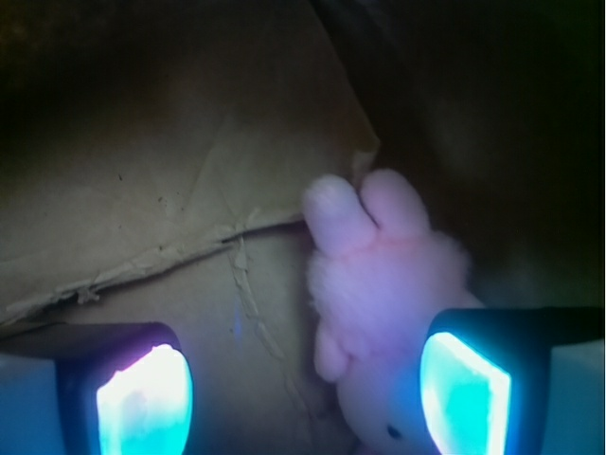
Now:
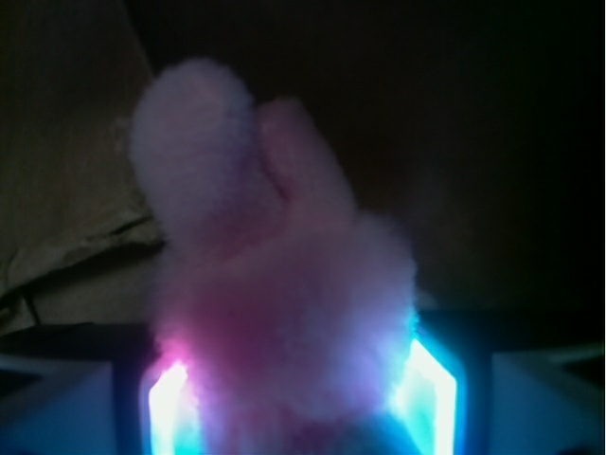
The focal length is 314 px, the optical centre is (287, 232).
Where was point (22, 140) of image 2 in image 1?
[208, 112]
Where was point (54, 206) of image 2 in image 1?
[225, 151]
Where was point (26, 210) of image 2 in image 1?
[209, 151]
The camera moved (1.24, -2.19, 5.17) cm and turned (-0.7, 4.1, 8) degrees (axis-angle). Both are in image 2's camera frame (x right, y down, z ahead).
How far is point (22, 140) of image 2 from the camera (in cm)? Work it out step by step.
In image 1: (208, 112)
Lens distortion: too large to triangulate
Depth ≈ 6.2 cm
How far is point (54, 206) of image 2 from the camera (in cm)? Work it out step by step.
In image 1: (225, 151)
Lens distortion: too large to triangulate
Depth ≈ 6.1 cm
